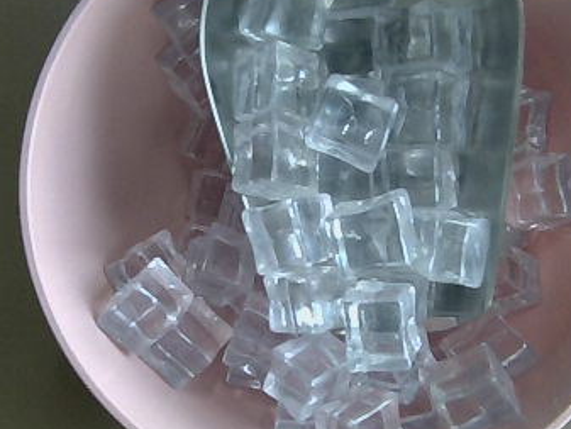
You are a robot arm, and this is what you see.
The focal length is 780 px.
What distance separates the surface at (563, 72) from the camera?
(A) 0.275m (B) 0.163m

A

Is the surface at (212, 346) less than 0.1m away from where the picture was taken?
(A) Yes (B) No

B

